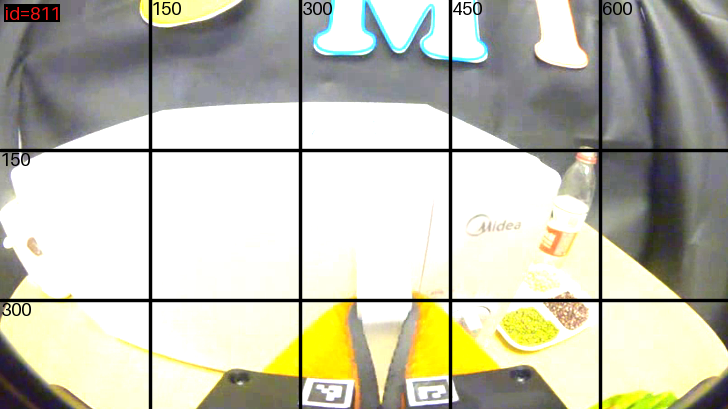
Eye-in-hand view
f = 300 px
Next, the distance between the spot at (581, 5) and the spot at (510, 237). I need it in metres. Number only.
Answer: 0.822
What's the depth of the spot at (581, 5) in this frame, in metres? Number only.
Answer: 0.420
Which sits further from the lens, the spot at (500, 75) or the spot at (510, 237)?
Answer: spot at (500, 75)
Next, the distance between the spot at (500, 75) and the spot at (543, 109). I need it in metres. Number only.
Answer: 0.143
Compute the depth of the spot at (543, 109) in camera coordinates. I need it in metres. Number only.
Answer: 0.536
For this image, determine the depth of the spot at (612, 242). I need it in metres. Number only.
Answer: 0.669
